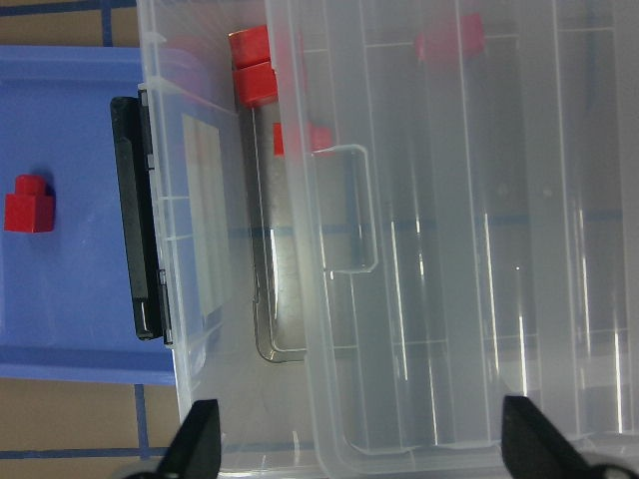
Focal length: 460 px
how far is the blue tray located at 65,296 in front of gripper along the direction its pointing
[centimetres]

32.8 centimetres

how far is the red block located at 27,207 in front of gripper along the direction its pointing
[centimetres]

29.8 centimetres

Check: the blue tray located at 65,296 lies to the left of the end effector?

Yes

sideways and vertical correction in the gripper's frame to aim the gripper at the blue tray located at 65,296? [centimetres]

Left by 28.9 centimetres; down by 3.9 centimetres

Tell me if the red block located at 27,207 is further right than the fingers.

No

